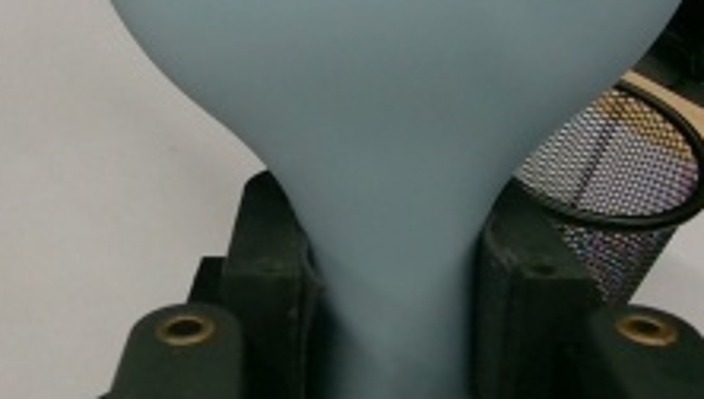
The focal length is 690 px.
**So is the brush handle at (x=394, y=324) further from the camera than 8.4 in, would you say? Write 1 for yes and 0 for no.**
0

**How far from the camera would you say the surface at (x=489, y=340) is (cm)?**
8.5 cm.

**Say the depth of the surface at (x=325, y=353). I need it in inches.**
The depth is 3.6 in.

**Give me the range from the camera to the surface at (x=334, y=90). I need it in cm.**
Maybe 7.9 cm.

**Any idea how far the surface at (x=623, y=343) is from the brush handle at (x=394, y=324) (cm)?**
Close to 2.8 cm.

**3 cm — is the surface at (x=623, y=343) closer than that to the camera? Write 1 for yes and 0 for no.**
0

